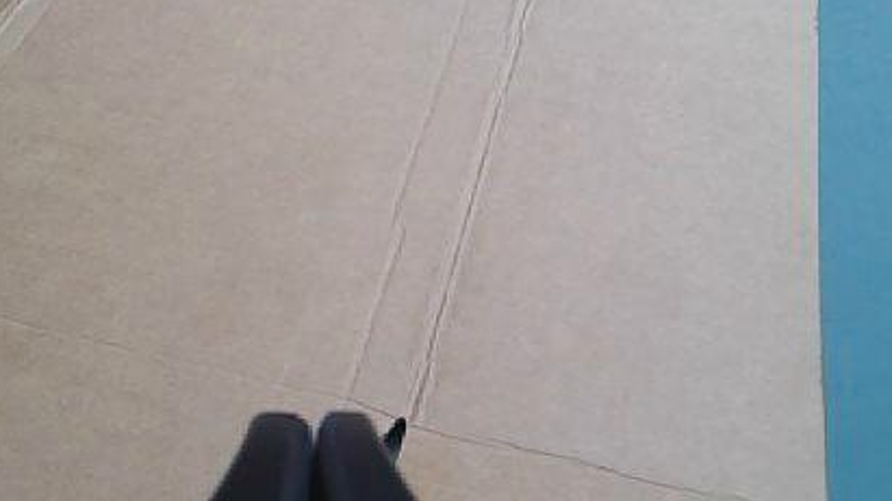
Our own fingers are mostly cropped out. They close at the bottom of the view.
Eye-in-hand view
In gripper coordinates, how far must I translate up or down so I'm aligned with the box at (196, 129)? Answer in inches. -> Down: 1.1 inches
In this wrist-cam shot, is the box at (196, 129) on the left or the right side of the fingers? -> Left
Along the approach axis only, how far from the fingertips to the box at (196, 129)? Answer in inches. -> 9.3 inches
